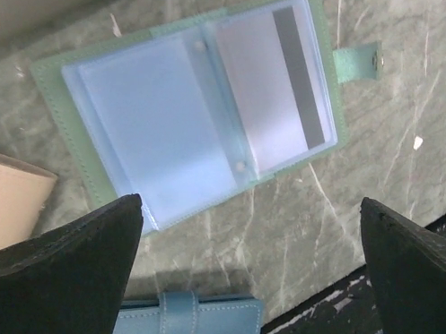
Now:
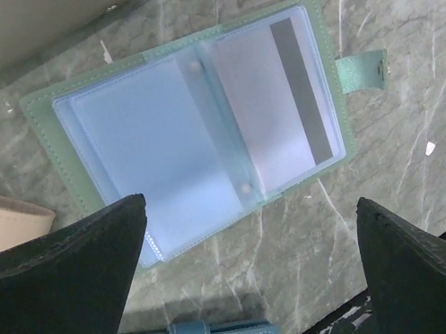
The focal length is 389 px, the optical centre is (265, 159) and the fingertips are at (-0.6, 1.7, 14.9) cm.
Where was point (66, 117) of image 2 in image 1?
[74, 85]
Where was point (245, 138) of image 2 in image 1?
[243, 119]
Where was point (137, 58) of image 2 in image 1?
[145, 34]
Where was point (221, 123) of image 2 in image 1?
[220, 102]
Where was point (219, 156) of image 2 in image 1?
[217, 134]
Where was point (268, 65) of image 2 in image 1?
[269, 50]
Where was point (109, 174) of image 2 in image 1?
[112, 142]
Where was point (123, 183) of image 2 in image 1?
[124, 153]
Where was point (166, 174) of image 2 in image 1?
[165, 147]
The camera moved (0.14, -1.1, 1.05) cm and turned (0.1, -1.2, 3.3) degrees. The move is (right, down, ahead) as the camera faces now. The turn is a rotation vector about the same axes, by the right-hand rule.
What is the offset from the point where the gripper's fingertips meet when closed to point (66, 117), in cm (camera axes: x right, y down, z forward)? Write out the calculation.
Same point in image 1: (74, 85)
Lens distortion: small
Without the rotation = (74, 85) rotated by (-0.1, 1.2, -3.3) degrees = (80, 97)
Parallax in y = 97 − 117 = -20 px
Pixels from centre = 97 − 159 = -62 px
Depth = (focal length × move down − pixels from centre × move ahead) ÷ parallax = (389 × (-1.1) − (-62) × 1.05) ÷ (-20) = (-427.9 − (-65.1)) ÷ (-20) = -362.8 ÷ (-20) = 18.1 cm
Right of the camera = (x − centre x) × depth ÷ focal length = (66 − 265) × 18.1 ÷ 389 = -9.3 cm
Down from the camera = (y − centre y) × depth ÷ focal length = (117 − 159) × 18.1 ÷ 389 = -2.0 cm
Offset = (right, down, depth) − fingertips = (-9.3, -2.0, 18.1) − (-0.6, 1.7, 14.9) = (-8.7, -3.7, 3.2) cm
Between the fingers? no
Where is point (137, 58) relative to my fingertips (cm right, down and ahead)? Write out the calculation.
Same point in image 1: (145, 34)
Lens distortion: small
Without the rotation = (145, 34) rotated by (-0.1, 1.2, -3.3) degrees = (147, 42)
Parallax in y = 42 − 58 = -16 px
Pixels from centre = 42 − 159 = -117 px
Depth = (focal length × move down − pixels from centre × move ahead) ÷ parallax = (389 × (-1.1) − (-117) × 1.05) ÷ (-16) = (-427.9 − (-122.85)) ÷ (-16) = -305.05 ÷ (-16) = 19.1 cm
Right of the camera = (x − centre x) × depth ÷ focal length = (137 − 265) × 19.1 ÷ 389 = -6.3 cm
Down from the camera = (y − centre y) × depth ÷ focal length = (58 − 159) × 19.1 ÷ 389 = -5.0 cm
Offset = (right, down, depth) − fingertips = (-6.3, -5.0, 19.1) − (-0.6, 1.7, 14.9) = (-5.7, -6.7, 4.2) cm
Between the fingers? no
